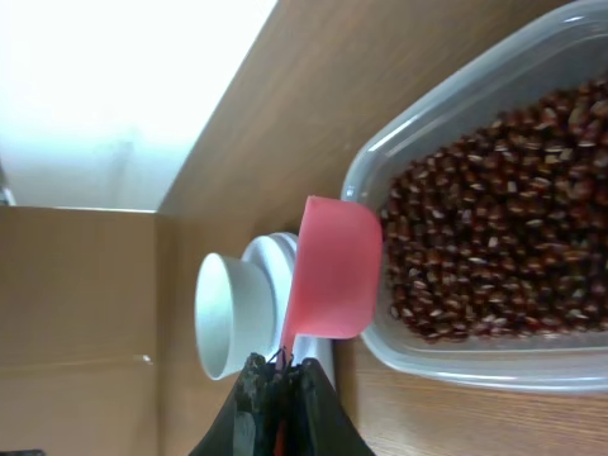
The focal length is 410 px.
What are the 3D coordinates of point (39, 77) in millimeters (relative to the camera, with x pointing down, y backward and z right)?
(-227, -605, -400)

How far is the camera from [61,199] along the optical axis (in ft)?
3.42

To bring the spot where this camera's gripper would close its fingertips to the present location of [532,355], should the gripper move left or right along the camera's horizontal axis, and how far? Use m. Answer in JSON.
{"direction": "right", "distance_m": 0.080}

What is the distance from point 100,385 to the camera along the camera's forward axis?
1.01 m

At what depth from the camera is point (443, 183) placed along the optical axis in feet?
0.65

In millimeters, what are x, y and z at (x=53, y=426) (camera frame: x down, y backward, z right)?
(469, -947, -592)

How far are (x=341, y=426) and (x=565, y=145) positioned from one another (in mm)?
146

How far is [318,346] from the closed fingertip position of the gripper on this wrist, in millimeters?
264

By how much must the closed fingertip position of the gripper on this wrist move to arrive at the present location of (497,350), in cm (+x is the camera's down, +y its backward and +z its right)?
(1.5, -7.6, 8.2)

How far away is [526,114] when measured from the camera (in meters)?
0.17

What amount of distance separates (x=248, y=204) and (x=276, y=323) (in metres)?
0.22

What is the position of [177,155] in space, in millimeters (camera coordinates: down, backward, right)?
(-156, -871, -270)

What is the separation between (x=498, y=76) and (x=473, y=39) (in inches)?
4.57

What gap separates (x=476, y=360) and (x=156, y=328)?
1.08 m

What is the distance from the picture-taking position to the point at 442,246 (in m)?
0.20

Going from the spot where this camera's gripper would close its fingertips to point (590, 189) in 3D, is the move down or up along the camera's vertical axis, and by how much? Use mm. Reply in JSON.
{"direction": "up", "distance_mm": 49}

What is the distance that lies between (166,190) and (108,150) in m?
0.24

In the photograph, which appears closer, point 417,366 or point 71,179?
point 417,366

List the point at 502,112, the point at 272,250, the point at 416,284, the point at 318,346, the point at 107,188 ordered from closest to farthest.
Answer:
the point at 502,112, the point at 416,284, the point at 318,346, the point at 272,250, the point at 107,188

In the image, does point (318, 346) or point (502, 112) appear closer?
point (502, 112)

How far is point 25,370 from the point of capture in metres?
0.95

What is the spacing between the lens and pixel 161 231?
1113 mm

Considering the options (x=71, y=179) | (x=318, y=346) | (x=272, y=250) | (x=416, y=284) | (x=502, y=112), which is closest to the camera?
(x=502, y=112)

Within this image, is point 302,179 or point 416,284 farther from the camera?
point 302,179

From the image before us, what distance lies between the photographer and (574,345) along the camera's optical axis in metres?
0.16

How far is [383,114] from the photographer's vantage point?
32.2cm

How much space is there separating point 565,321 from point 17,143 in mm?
921
